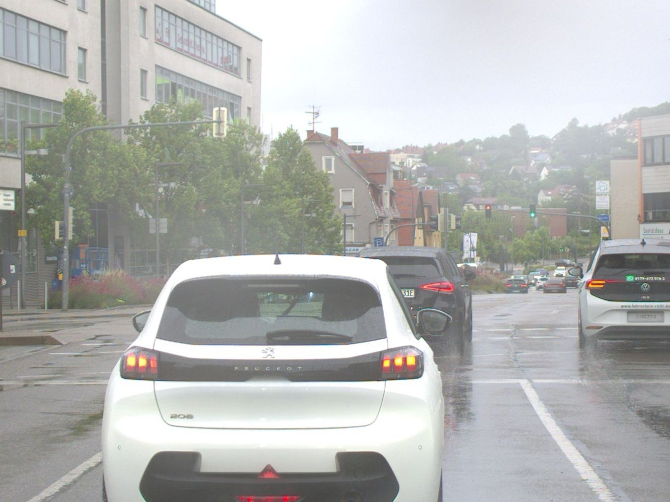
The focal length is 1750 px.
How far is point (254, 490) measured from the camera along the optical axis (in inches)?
310

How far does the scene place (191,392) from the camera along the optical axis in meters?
7.96

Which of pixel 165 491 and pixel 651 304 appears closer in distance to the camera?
pixel 165 491

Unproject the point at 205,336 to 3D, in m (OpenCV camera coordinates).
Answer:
(-0.60, 0.40, 8.09)

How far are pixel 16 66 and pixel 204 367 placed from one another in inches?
2763

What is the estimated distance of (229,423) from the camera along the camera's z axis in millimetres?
7996

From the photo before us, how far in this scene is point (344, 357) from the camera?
26.4 feet

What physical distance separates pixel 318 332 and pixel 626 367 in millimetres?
15765

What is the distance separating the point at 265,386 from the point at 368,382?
1.57 feet

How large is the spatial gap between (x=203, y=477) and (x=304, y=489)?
462 millimetres

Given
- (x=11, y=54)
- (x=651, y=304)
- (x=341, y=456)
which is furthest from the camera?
(x=11, y=54)

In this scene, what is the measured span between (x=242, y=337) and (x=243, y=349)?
6 cm

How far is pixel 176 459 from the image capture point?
7.89m

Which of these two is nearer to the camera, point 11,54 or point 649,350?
point 649,350

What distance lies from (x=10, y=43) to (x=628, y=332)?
185 ft

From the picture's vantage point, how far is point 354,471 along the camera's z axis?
788cm

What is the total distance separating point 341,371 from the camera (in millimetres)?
7994

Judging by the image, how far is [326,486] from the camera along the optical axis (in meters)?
7.94

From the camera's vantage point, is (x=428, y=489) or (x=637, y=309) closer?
(x=428, y=489)

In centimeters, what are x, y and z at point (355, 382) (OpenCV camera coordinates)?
(9, 60, 801)

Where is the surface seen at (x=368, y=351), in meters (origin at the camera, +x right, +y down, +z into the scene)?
(0.15, 0.46, 8.04)

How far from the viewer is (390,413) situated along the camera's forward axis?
8.02m

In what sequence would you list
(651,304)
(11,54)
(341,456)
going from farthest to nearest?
1. (11,54)
2. (651,304)
3. (341,456)
